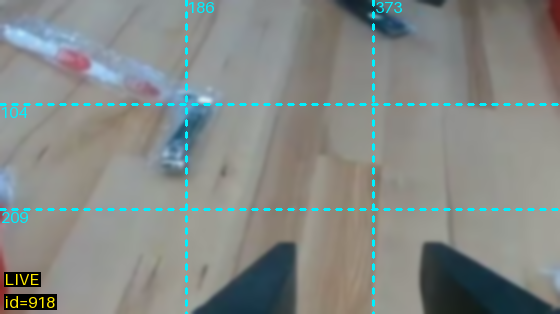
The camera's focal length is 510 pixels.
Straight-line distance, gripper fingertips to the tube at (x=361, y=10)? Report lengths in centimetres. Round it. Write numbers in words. forty-one centimetres
